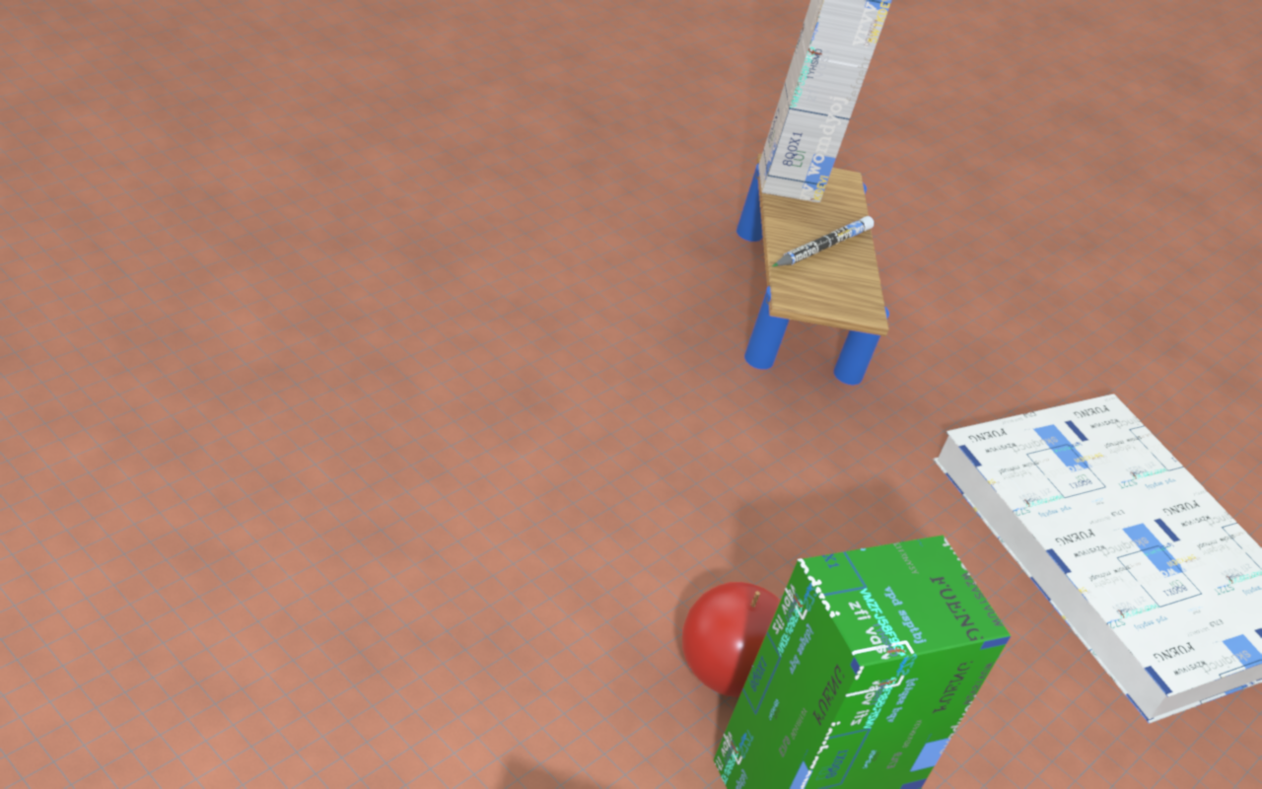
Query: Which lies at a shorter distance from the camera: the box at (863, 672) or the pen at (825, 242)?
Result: The box is closer to the camera.
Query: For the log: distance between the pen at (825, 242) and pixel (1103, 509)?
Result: About 26.5 centimetres apart.
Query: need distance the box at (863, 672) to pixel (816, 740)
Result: I'd say 5.6 centimetres.
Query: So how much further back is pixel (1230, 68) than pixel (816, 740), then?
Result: It's 90.6 centimetres deeper.
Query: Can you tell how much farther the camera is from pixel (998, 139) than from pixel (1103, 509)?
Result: by 39.7 centimetres
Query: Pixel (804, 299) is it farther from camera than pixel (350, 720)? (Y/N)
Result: Y.
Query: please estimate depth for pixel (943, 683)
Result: Its depth is about 71.4 centimetres.
